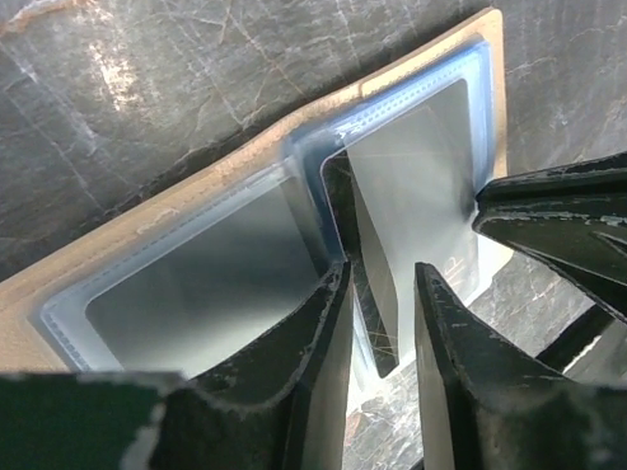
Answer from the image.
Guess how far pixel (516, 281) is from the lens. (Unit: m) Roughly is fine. 0.23 m
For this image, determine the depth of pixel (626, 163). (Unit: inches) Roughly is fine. 6 in
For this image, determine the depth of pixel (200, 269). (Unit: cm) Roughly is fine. 13 cm
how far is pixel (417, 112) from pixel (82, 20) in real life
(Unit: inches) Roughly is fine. 3 in
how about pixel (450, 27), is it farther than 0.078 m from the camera Yes
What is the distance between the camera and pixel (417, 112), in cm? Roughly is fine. 15 cm
